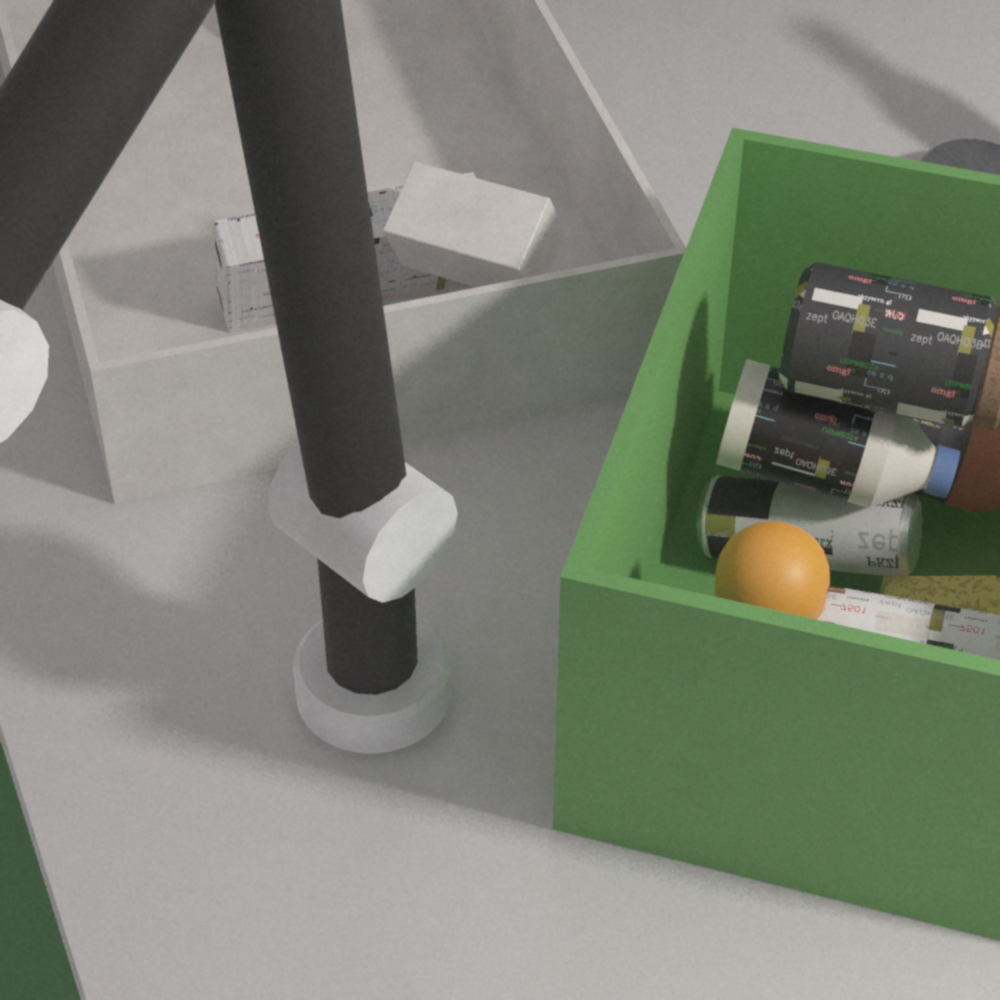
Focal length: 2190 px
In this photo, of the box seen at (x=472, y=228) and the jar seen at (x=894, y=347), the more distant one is the box.
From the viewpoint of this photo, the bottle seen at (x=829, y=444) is 4.3 ft away.
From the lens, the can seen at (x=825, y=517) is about 4.4 ft away.
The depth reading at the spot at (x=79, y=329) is 4.6 ft.
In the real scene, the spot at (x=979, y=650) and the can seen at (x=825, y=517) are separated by 0.5 ft, point to point.
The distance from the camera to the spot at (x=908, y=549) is 4.4 ft.
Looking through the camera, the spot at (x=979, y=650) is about 4.1 ft away.
